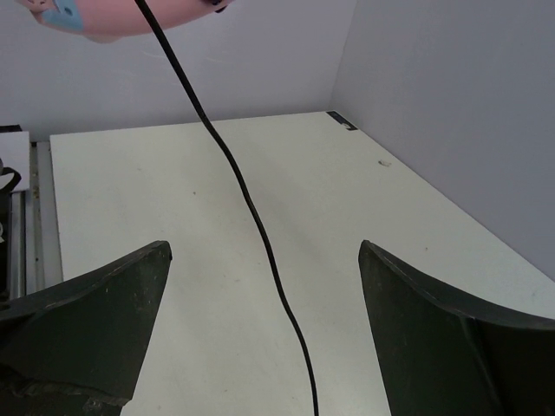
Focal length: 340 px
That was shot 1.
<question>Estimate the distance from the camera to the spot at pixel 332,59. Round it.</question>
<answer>~89 centimetres.</answer>
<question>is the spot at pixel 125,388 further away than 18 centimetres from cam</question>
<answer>Nope.</answer>
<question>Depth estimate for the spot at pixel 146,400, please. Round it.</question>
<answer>~34 centimetres.</answer>
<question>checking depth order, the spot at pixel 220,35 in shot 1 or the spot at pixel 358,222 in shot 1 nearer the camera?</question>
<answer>The spot at pixel 358,222 in shot 1.</answer>
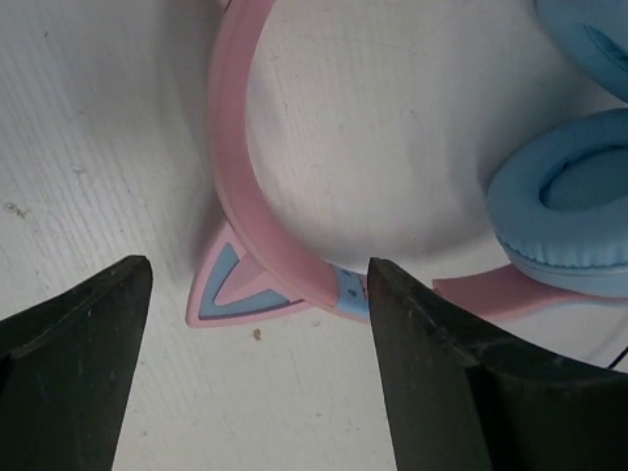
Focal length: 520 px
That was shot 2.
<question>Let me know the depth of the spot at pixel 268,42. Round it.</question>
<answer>~18 centimetres.</answer>
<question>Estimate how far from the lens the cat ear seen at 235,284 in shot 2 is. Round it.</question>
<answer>~20 centimetres.</answer>
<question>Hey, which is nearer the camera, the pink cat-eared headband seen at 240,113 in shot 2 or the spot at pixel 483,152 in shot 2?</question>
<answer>The pink cat-eared headband seen at 240,113 in shot 2.</answer>
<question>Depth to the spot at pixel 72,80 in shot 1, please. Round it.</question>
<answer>~64 centimetres.</answer>
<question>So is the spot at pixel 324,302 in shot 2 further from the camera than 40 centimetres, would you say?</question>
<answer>Nope.</answer>
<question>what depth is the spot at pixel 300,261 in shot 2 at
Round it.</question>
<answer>~20 centimetres.</answer>
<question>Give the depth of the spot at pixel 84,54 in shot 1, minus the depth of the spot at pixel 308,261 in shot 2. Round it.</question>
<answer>41 centimetres.</answer>
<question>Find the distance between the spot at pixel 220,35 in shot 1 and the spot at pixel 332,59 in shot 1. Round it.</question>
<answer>~32 centimetres.</answer>
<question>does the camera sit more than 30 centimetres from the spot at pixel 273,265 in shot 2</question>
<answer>Nope.</answer>
